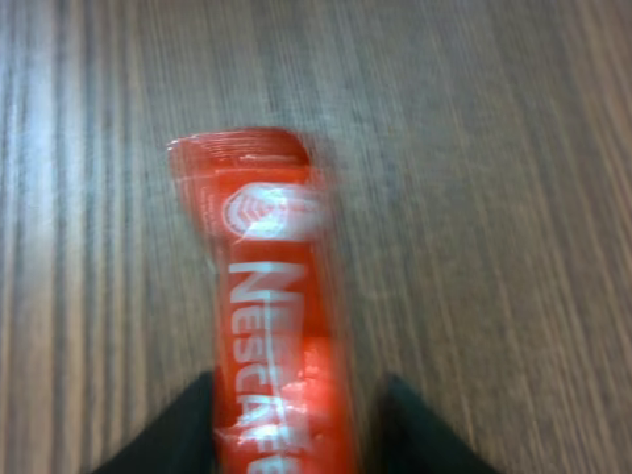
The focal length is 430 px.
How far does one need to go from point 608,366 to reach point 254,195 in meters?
0.094

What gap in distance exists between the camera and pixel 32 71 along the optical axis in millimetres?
116

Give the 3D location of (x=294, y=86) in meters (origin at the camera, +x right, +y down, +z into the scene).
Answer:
(-0.006, -0.042, 0.117)

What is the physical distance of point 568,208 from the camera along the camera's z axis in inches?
4.45

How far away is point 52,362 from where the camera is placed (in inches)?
3.95

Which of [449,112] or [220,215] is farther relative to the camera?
[449,112]

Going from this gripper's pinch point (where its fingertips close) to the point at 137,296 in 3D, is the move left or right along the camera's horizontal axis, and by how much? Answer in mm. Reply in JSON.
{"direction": "left", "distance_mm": 40}

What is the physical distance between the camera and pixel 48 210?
108mm

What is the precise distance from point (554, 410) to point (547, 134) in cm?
7.0

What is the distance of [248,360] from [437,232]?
0.057 m

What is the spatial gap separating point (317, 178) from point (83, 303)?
0.067 m

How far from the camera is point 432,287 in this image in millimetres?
107

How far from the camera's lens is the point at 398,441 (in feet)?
0.244

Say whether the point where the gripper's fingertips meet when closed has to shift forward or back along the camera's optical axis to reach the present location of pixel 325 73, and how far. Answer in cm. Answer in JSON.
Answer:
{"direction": "forward", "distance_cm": 2.4}

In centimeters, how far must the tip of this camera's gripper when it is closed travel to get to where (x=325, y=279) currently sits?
2.7

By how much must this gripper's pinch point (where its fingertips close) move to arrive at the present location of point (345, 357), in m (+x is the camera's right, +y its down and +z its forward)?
(0.011, -0.006, 0.008)

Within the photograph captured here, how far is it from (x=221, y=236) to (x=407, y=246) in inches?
1.84

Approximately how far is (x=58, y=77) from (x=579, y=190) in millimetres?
145

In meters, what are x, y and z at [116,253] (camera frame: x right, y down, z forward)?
(-0.051, 0.004, 0.106)

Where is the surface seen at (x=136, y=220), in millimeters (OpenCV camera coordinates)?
(-46, -4, 108)

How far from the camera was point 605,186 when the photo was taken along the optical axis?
11.5 centimetres

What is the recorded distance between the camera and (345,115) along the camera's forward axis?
0.116 metres

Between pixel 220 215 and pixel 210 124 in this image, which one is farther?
pixel 210 124

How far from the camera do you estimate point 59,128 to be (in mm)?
113
